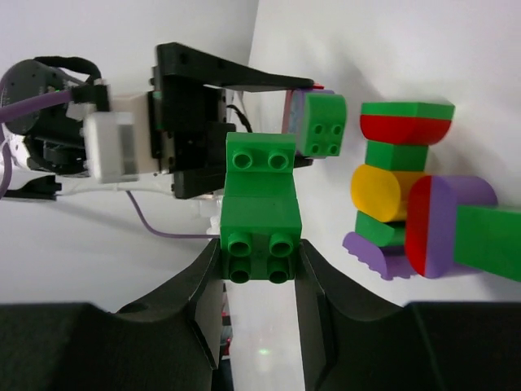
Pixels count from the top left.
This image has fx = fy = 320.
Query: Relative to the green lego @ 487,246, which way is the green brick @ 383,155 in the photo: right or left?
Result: left
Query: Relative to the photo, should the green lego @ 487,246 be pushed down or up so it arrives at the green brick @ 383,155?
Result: up
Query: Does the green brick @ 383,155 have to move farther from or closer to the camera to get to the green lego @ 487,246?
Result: closer
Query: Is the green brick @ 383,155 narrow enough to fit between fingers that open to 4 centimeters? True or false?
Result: True
